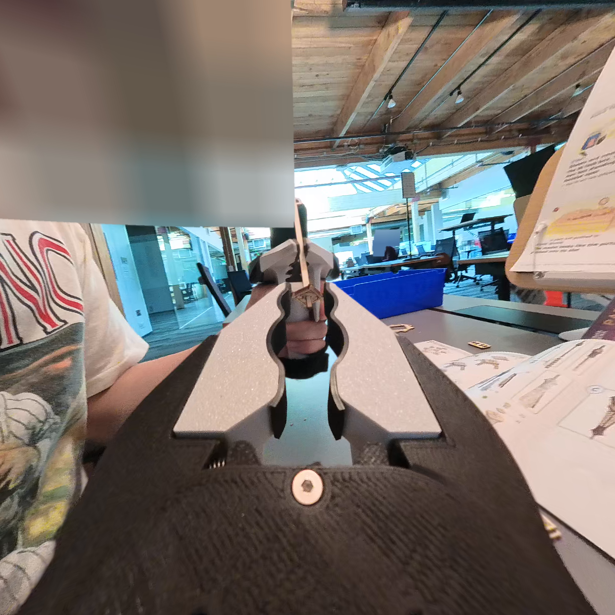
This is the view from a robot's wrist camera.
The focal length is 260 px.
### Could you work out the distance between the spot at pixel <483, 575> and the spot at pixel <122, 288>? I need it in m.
~5.38 meters

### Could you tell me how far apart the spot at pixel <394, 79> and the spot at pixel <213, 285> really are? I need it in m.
approx 4.49 meters

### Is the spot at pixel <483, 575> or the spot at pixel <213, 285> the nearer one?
The spot at pixel <483, 575>.

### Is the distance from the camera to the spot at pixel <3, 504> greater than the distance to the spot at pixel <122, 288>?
no

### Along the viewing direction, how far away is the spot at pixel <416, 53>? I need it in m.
3.41 meters from the camera.

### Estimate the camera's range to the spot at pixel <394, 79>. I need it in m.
The depth is 3.87 meters.

